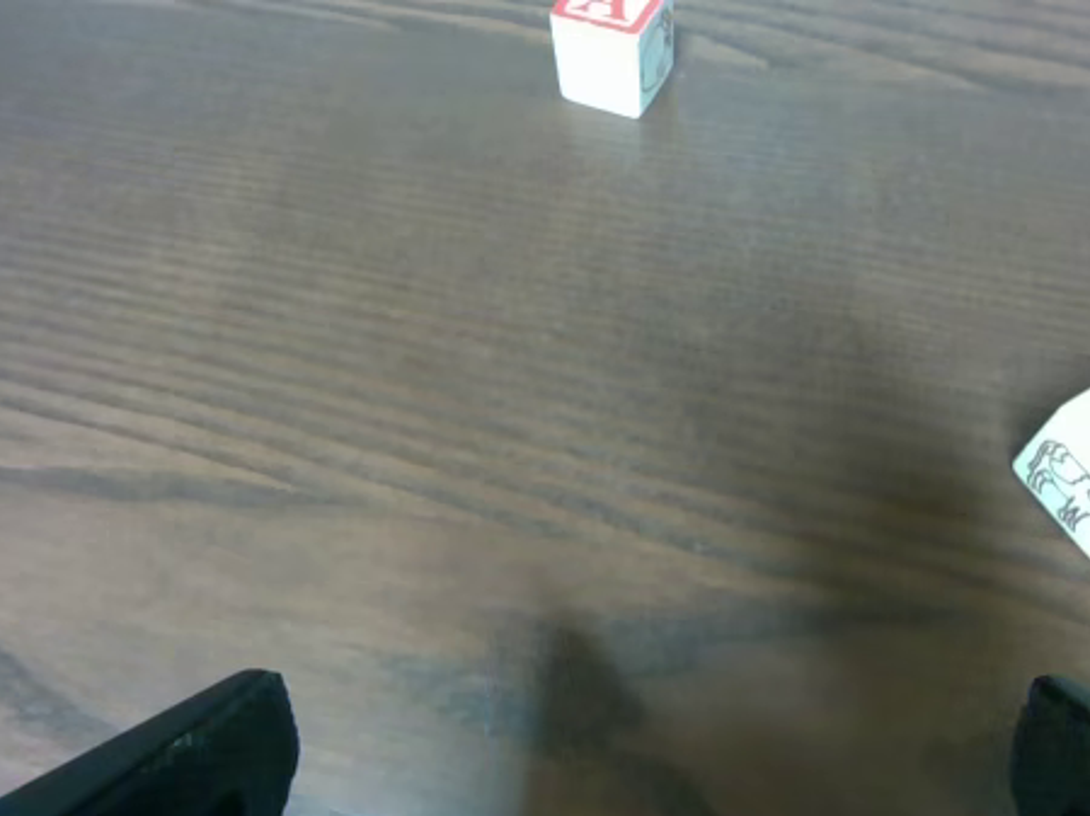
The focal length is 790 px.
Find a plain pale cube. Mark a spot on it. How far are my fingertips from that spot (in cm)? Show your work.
Where the fingertips would meet: pixel (635, 716), depth ≈ 9.5 cm
Plain pale cube: pixel (616, 47), depth ≈ 23.9 cm
Ahead = object depth - fingertip depth = 23.9 - 9.5 = 14.4 cm
Right of the fingertips ≈ -0.7 cm
Down from the fingertips ≈ -15.3 cm
Straight-line distance = √(ahead² + right² + down²) = √(14.4² + (-0.7)² + (-15.3)²) = 21.0 cm
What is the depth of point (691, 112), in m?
0.260
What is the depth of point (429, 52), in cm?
27.9
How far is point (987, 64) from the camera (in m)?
0.268
